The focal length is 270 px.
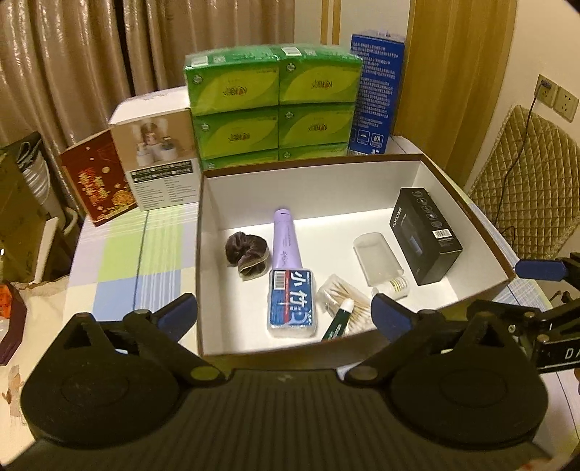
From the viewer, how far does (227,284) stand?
13.86 inches

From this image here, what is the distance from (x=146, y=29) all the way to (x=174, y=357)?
1.321 m

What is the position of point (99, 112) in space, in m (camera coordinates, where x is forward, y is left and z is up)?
(1.021, 0.930, 0.591)

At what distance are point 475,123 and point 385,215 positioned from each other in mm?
658

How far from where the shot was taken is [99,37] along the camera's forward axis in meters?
0.756

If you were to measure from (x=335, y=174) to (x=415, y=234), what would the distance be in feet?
0.474

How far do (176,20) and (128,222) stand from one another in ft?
3.456

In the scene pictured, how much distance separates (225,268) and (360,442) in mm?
343

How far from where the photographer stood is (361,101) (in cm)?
42.7

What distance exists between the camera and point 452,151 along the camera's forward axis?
77.9cm

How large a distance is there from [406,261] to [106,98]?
139.0 centimetres

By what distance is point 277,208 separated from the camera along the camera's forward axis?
41.0cm

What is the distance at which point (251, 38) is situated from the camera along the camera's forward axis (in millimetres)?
1009

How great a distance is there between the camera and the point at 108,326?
8.0 centimetres

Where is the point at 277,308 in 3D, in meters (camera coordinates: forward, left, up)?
(0.300, 0.009, -0.089)

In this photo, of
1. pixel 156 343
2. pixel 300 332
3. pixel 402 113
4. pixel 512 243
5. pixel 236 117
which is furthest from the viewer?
pixel 512 243

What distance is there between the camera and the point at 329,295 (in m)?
0.318

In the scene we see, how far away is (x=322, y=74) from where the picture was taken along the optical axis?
1.153 feet

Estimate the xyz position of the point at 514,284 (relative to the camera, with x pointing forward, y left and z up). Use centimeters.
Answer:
(34.1, -40.6, -9.5)

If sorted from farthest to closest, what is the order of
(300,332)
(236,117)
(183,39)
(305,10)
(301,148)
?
1. (183,39)
2. (305,10)
3. (301,148)
4. (236,117)
5. (300,332)

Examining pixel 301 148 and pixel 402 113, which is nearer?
pixel 301 148

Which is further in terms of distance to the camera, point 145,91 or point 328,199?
point 145,91

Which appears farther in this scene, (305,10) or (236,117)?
(305,10)
